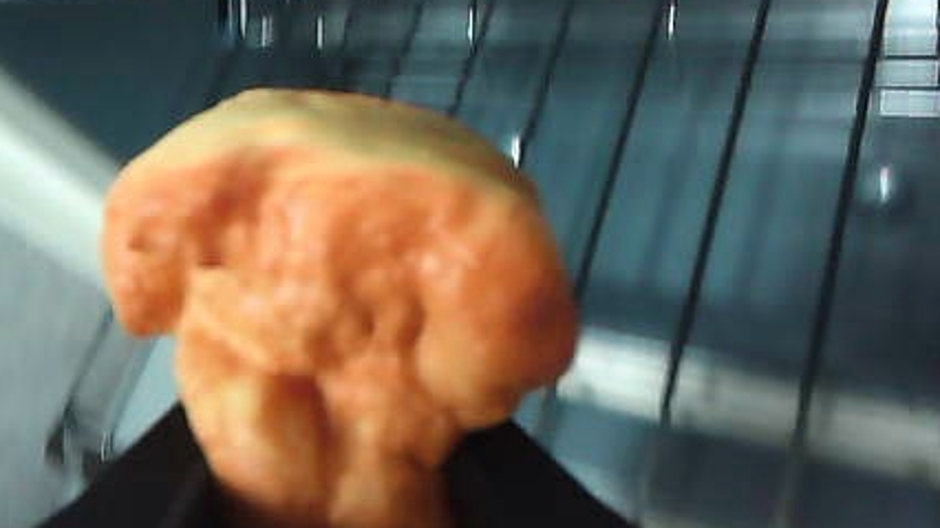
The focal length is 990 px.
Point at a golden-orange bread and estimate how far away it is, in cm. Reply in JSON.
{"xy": [345, 257], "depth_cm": 8.6}
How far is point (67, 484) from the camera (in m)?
0.37
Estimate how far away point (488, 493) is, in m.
0.09
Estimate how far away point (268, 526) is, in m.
0.09
